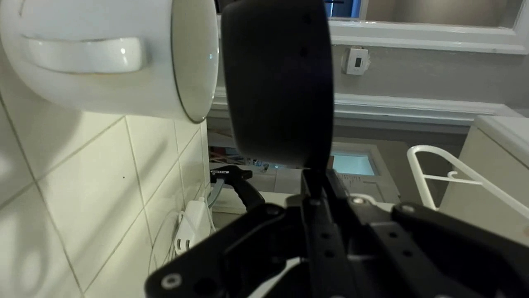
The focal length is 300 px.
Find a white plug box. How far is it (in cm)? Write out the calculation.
Location: (355, 60)
Endpoints: (356, 46), (356, 74)
Apparent size = 74 - 46 = 28 px
Actual size ≈ 13.0 cm
Distance from the camera = focal length × actual size / apparent size = 300 × 13.0 / 28 = 139.3 cm
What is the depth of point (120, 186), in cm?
30.6
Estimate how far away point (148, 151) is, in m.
0.36
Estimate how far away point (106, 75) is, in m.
0.15
